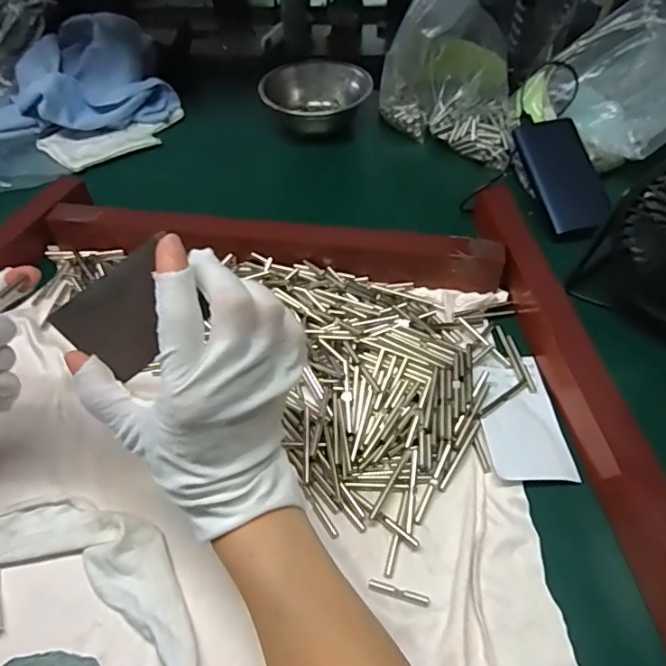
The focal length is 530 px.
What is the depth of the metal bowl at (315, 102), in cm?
64.8
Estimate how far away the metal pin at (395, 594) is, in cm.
30.3
